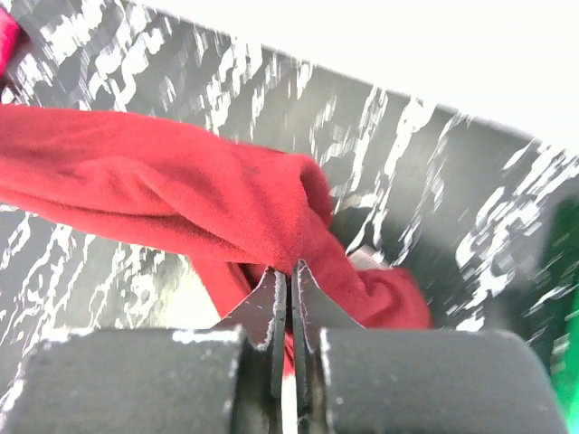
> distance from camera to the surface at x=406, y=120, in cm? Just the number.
37.7
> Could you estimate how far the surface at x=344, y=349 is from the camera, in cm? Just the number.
3.3
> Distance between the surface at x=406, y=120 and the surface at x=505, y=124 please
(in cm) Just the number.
9.7
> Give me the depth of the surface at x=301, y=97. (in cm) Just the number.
40.3
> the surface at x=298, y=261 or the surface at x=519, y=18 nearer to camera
surface at x=298, y=261
